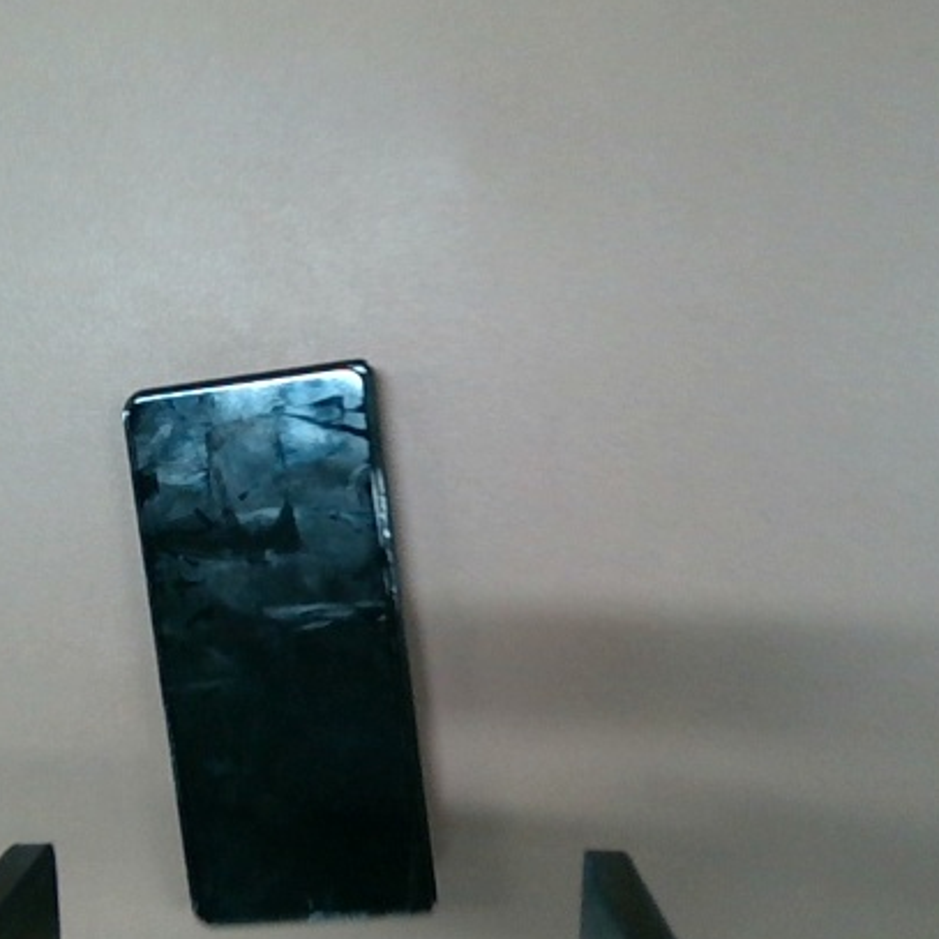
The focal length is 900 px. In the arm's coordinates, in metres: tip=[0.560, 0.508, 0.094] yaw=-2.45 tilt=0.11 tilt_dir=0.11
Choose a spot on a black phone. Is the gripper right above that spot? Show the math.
Black phone: at (259, 474)
Where the gripper would land: (374, 739)
Gap right in the image ≈ -0.031 m
Gap up in the image ≈ 0.076 m
Image right, in the arm's axes = (cos(yaw), sin(yaw)) = (cos(-2.45), sin(-2.45)) = (-0.770, -0.638)
Image up, in the arm's axes = (-sin(yaw), cos(yaw)) = (0.638, -0.770)
Move = gap right × image right + gap up × image up = -0.031 × (-0.770, -0.638) + 0.076 × (0.638, -0.770) = (0.072, -0.039) m
New position = tip + move = (0.560, 0.508) + (0.072, -0.039) = (0.632, 0.469) m
Distance to move = √(0.072² + (-0.039)²) = 0.082 m
Lined up (within 0.02 m)? 0.082 ≥ 0.02, so no
